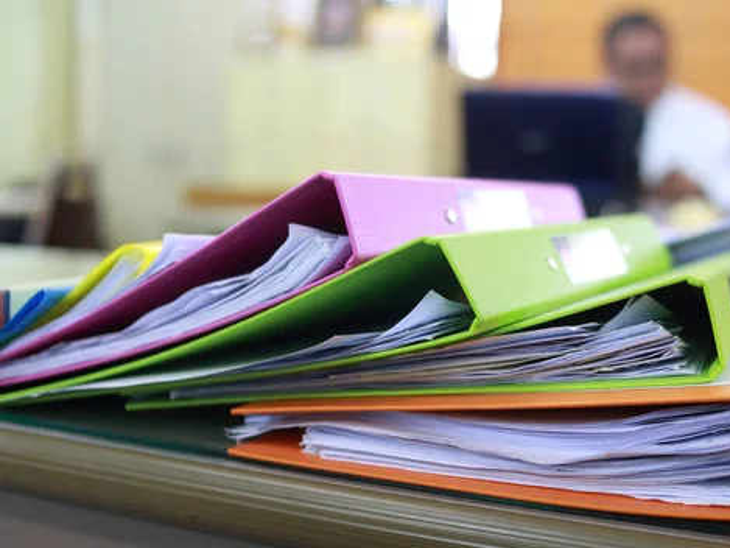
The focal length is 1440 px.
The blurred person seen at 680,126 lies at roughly 442.4 centimetres from the camera.
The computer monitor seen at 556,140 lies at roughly 303.0 centimetres from the camera.
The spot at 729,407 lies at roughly 139.1 centimetres from the camera.
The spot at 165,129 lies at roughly 416.0 centimetres from the camera.
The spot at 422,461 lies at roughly 142.4 centimetres from the camera.
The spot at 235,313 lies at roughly 144.1 centimetres from the camera.
